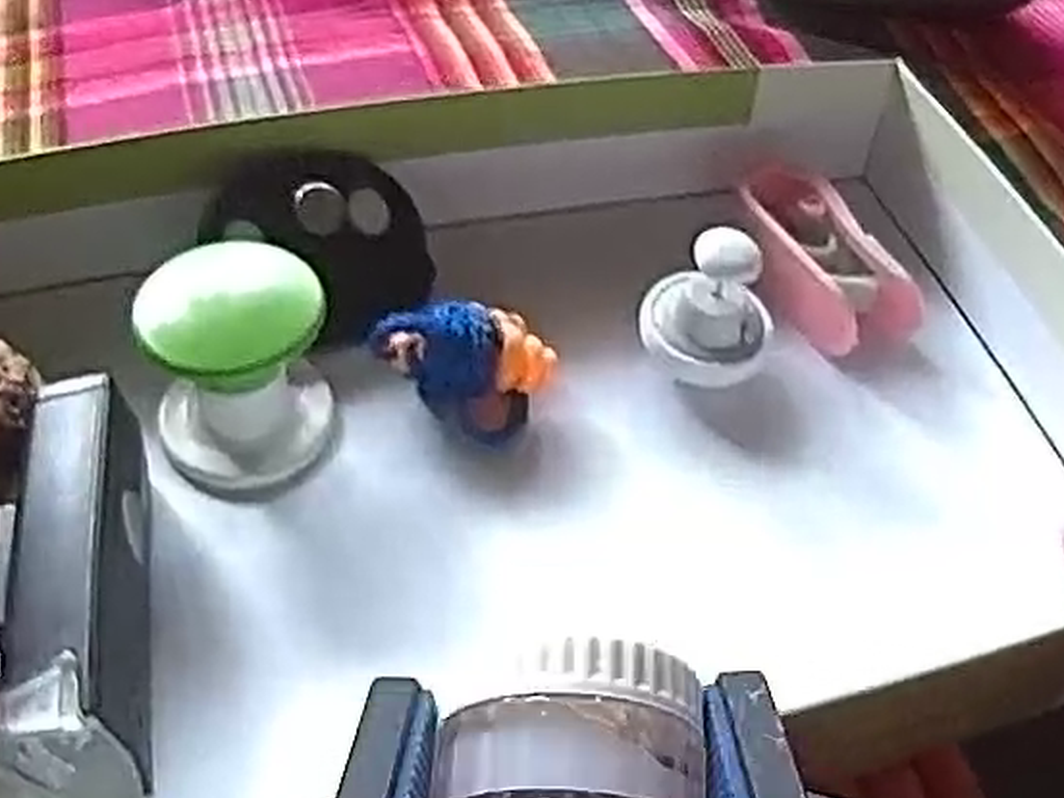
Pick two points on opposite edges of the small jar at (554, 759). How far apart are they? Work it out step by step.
Actual size: about 2.5 cm
Endpoints: (436, 759), (704, 759)
Size in pixels = 704 - 436 = 268 px
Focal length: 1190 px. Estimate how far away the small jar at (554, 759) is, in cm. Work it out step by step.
Distance = focal length * actual size / size in pixels = 1190 * 2.5 / 268 = 11.1 cm
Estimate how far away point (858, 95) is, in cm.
26.4
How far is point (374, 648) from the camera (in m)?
0.19
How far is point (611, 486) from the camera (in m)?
0.22
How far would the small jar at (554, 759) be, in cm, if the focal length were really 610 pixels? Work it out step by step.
Distance = focal length * actual size / size in pixels = 610 * 2.5 / 268 = 5.7 cm
